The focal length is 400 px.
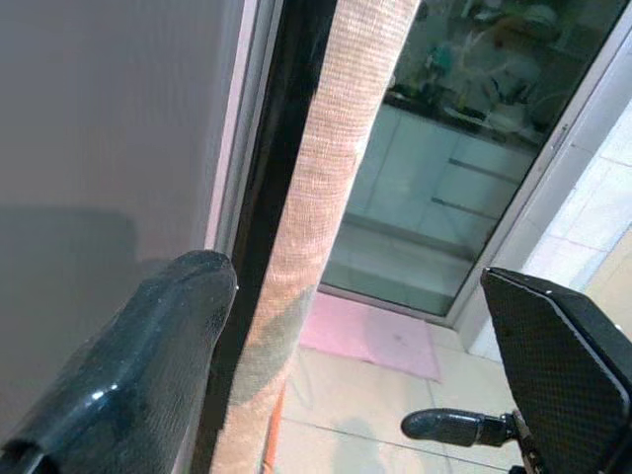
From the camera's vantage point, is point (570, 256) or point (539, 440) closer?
point (539, 440)

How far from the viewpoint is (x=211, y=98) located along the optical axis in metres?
0.102

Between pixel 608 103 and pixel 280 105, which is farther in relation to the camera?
pixel 608 103

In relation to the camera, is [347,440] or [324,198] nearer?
[324,198]

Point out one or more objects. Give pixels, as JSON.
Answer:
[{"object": "pink mat", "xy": [376, 336]}]

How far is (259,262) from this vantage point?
11.5 cm

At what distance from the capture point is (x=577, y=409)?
0.215 feet

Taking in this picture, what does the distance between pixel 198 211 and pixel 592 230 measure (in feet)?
4.242

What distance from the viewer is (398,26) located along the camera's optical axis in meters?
0.090

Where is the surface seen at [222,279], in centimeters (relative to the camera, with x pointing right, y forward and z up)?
(-2.5, 9.9, -1.1)

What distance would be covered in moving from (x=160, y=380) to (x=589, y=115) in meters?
1.320

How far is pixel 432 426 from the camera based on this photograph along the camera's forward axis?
25.2 cm

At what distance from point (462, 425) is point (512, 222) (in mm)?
1236

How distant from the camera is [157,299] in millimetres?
69

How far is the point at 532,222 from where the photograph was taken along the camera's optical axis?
1.216 metres

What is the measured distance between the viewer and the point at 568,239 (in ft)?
3.787

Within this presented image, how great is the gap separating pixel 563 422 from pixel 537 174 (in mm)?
1370

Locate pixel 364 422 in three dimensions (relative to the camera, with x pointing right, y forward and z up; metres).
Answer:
(0.110, 1.019, -0.474)
